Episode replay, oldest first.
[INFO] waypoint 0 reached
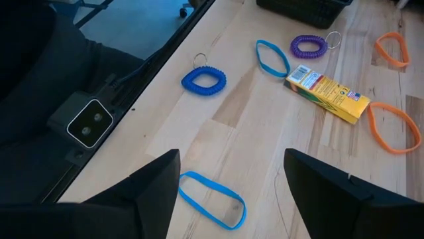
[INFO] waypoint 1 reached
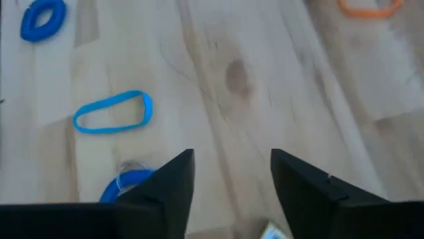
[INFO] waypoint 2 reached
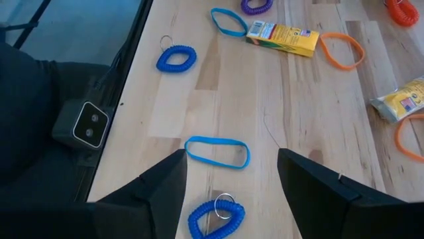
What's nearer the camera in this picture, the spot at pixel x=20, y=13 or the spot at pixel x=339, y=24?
The spot at pixel x=339, y=24

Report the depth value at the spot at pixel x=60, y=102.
Approximately 54.1 centimetres

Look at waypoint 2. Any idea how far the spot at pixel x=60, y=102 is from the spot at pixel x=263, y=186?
Approximately 55.8 centimetres

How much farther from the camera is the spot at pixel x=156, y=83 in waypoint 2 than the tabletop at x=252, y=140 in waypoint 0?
5.4 centimetres

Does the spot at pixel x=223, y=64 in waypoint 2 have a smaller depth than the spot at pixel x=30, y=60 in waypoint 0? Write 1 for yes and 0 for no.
1

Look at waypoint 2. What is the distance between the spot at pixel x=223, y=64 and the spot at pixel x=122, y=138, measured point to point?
Approximately 16.8 centimetres

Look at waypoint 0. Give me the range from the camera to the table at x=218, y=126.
Approximately 25.6 centimetres

